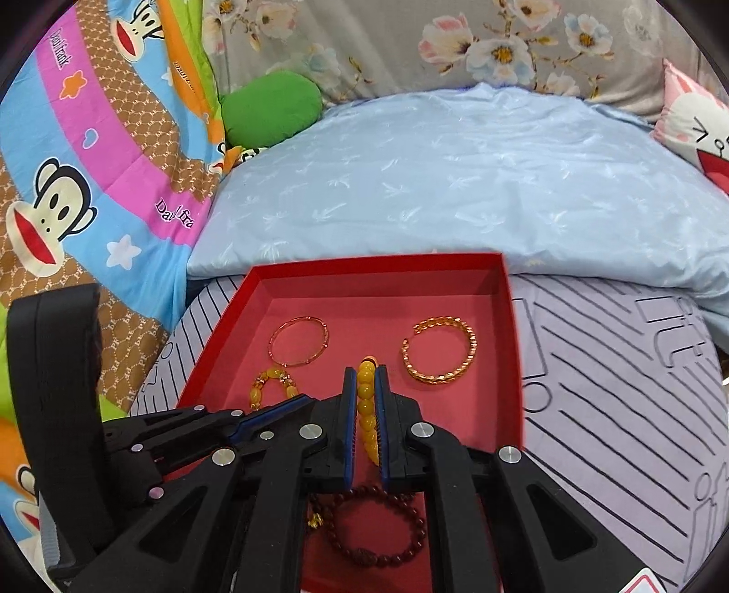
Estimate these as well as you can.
Between pixel (221, 156) and the red tray @ (512, 346), what's closest to the camera? Tell me briefly.
The red tray @ (512, 346), it seems.
What's the depth of pixel (342, 325) in this frame, in cm? Tell me briefly.
Roughly 25.6 cm.
Looking at this photo, what's the depth of pixel (604, 349), in cm? Tell me briefly.
Maybe 16.6 cm.
Is it the case that pixel (315, 478) is closer to the camera than pixel (413, 110)?
Yes
I want the one farther from the camera, pixel (199, 340) or pixel (361, 496). Tell me briefly.
Pixel (199, 340) is further away.
Could you work out the distance between pixel (315, 478) and pixel (604, 349), in cm? Tell me briefly.
23.1 cm
